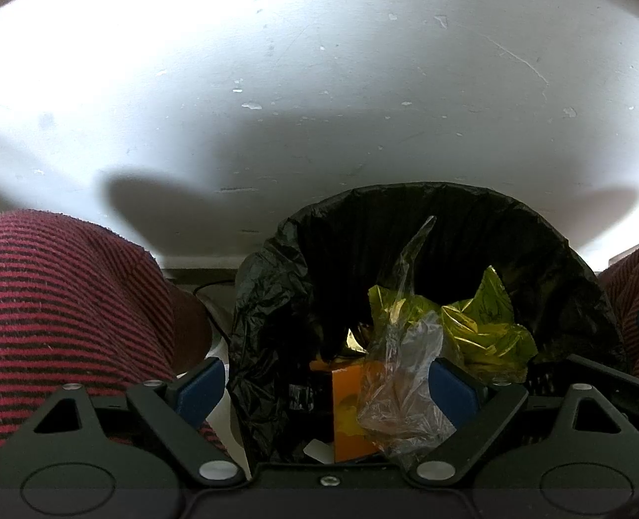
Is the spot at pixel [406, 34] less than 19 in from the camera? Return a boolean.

True

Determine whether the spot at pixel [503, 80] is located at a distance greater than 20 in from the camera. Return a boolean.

False

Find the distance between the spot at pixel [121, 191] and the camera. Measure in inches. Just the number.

14.5

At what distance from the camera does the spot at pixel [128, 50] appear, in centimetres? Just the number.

19.3

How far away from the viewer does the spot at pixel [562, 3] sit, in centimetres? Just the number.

14.4

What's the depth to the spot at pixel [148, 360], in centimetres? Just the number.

17.7

